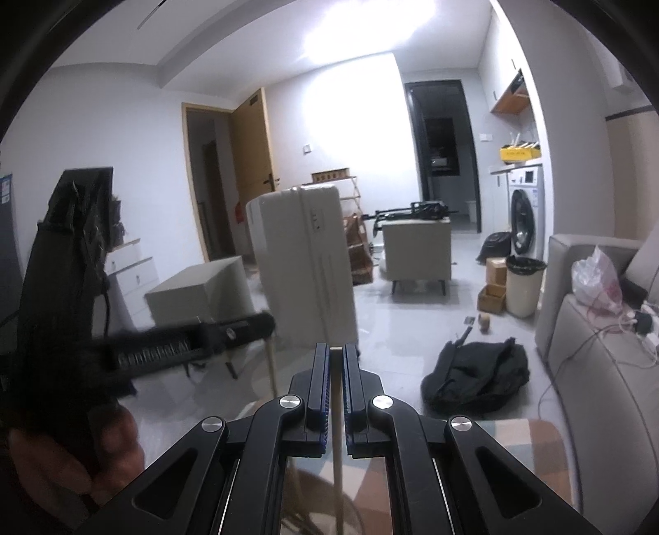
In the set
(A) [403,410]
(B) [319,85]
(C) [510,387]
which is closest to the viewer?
(A) [403,410]

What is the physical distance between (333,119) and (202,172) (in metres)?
2.405

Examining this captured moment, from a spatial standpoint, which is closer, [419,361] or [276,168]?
[419,361]

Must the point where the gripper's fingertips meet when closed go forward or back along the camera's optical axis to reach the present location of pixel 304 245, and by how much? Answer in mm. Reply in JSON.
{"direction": "forward", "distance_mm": 706}

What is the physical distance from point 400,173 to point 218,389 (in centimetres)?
244.5

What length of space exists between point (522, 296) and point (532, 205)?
617mm

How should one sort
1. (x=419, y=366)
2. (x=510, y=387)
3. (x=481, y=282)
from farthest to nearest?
(x=481, y=282), (x=419, y=366), (x=510, y=387)

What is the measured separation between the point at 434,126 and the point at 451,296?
4.201 metres

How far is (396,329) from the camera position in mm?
1292

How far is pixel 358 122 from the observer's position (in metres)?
2.286

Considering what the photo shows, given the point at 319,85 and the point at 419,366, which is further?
the point at 319,85

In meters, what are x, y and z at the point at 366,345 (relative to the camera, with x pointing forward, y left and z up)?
(1.202, -0.144, -0.286)

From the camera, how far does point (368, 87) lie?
2.086m

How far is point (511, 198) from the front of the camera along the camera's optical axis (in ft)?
4.920

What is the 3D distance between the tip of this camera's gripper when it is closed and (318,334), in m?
0.845

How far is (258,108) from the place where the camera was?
7.033 feet

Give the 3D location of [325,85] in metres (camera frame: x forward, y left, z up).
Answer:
(2.198, 0.129, 2.250)

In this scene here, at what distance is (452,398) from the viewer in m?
0.680

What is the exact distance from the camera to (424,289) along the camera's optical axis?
5.552 ft

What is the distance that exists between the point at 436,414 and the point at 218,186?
12.581 feet

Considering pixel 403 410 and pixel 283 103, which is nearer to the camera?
pixel 403 410

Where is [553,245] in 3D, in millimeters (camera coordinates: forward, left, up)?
(679, -808, 153)

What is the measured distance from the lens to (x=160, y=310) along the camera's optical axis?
90.2 cm

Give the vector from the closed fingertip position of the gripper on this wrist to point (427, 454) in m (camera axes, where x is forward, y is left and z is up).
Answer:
(-0.075, -0.023, -0.009)

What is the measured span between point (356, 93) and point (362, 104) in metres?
0.159

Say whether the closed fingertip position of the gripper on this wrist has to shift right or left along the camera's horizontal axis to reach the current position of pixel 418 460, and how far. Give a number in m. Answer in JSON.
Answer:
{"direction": "right", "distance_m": 0.020}

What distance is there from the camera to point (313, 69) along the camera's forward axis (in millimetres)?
2138
